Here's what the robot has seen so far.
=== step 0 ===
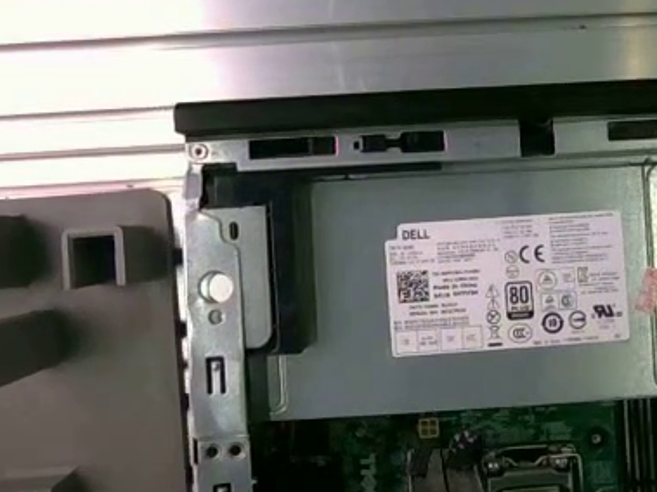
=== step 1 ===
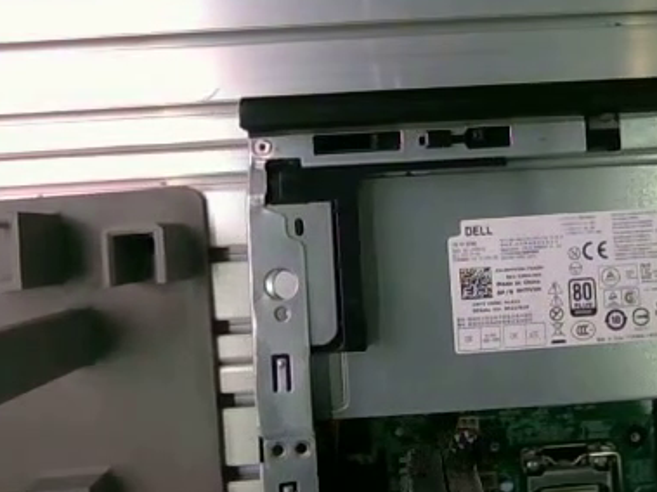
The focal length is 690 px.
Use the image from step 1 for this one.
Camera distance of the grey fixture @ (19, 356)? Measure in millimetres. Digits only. 308
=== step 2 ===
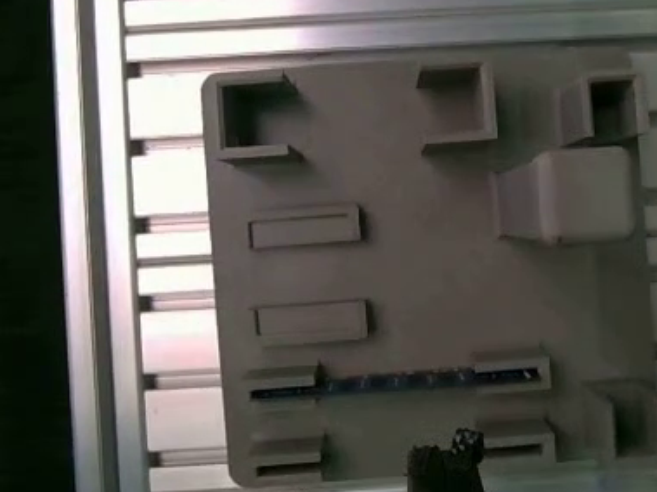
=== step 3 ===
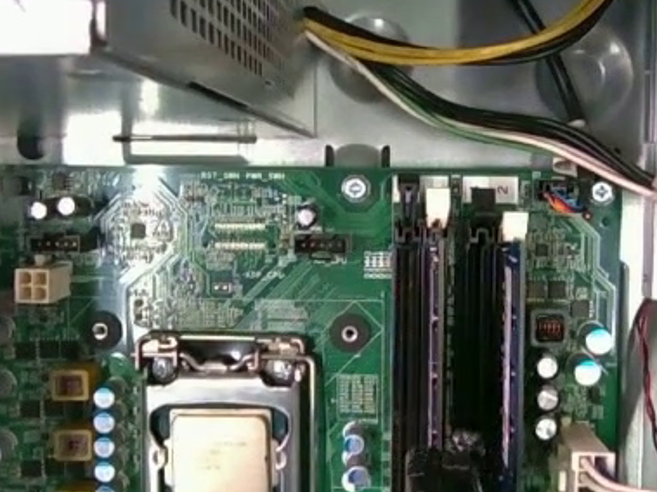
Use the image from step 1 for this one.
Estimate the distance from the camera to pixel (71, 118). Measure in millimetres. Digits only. 390
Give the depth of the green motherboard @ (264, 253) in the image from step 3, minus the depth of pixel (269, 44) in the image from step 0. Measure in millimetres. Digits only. -173
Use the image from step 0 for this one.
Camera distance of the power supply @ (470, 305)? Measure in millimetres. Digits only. 219
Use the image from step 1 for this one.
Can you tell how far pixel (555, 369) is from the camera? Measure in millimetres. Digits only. 216
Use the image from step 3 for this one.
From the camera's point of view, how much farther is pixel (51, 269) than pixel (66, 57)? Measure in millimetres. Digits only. 138
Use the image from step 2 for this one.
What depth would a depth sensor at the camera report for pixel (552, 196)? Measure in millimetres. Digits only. 201
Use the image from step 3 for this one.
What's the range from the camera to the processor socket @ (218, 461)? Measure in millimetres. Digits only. 209
